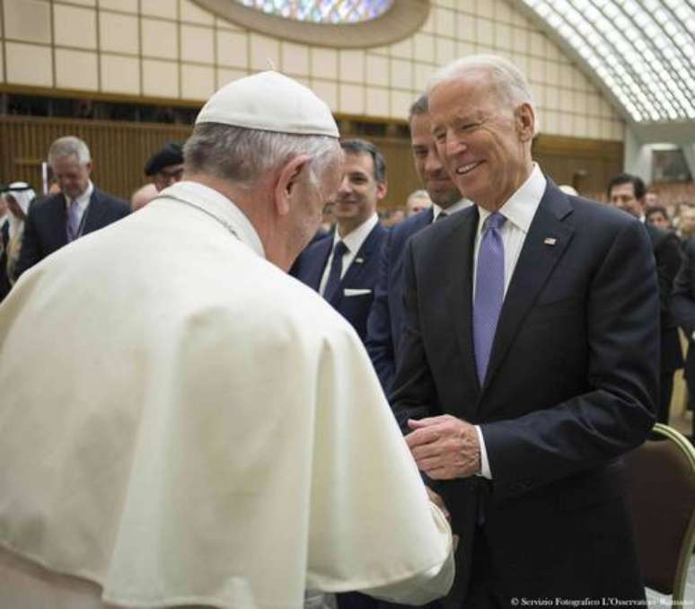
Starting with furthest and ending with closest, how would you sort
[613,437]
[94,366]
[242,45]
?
1. [242,45]
2. [613,437]
3. [94,366]

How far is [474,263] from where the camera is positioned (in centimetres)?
184

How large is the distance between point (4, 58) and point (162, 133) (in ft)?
11.6

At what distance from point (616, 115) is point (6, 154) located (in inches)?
829

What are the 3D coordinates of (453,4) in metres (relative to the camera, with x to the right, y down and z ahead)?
(3.15, -8.90, 21.06)

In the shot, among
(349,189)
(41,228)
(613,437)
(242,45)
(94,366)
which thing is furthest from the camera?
(242,45)

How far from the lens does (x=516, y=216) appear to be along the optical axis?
178 centimetres

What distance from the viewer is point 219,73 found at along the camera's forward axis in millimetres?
16344

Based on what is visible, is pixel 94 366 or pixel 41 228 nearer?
pixel 94 366

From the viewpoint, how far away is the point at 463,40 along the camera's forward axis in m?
21.3

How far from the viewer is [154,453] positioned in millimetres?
1022

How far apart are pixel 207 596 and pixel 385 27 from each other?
20.1 meters

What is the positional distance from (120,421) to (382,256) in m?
2.16

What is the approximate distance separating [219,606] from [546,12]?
999 inches

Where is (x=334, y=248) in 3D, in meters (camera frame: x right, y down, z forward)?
(-0.06, -0.27, 3.46)

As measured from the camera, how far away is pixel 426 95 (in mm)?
2291

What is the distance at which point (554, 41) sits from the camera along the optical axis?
2406cm

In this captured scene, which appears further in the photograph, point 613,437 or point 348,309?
point 348,309

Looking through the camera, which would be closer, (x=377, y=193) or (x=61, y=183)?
(x=377, y=193)

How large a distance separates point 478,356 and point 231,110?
0.84 metres

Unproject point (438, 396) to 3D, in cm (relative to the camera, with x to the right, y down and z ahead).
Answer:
(24, 25, 191)

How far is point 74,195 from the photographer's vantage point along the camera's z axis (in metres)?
4.68

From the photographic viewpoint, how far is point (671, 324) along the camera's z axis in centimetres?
450
